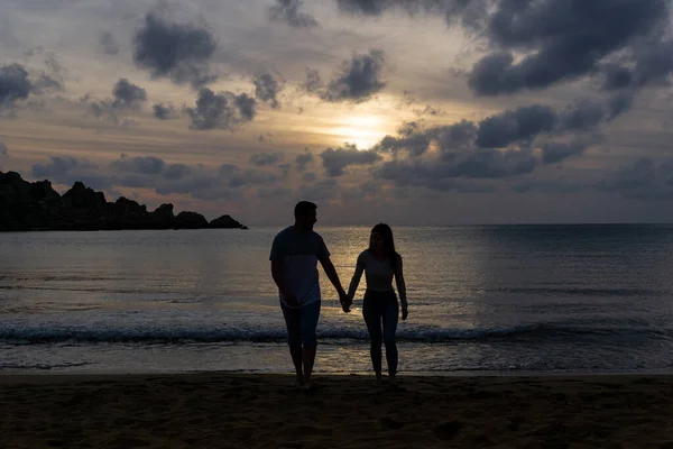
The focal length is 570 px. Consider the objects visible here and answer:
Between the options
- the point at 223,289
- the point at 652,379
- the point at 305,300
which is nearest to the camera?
the point at 305,300

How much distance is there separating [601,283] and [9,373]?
31025mm

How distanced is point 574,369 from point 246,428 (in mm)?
8352

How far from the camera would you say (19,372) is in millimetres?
11375

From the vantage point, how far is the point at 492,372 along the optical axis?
1155 cm

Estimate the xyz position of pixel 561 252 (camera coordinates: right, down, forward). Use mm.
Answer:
(26233, 3206, 66438)

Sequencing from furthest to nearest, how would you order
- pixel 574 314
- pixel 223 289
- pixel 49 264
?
pixel 49 264 → pixel 223 289 → pixel 574 314

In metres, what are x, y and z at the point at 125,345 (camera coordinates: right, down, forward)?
(-5.44, 3.10, 14.66)

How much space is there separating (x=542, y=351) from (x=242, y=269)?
3222 cm

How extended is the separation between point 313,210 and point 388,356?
247cm

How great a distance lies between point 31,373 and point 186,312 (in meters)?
9.07

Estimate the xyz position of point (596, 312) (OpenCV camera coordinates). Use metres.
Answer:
(9.84, 3.34, 21.58)

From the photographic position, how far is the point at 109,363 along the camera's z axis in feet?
40.9

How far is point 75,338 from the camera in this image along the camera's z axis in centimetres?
1539

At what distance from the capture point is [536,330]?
17031 mm

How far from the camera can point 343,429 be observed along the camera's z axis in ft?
20.2

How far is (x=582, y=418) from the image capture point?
21.7 feet

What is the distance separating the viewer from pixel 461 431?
6066 mm

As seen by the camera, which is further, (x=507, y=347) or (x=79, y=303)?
(x=79, y=303)

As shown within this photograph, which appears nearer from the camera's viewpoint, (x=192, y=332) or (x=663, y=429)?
(x=663, y=429)

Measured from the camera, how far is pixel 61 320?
1806cm

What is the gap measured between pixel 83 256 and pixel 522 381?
196ft

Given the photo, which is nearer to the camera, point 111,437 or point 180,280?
point 111,437
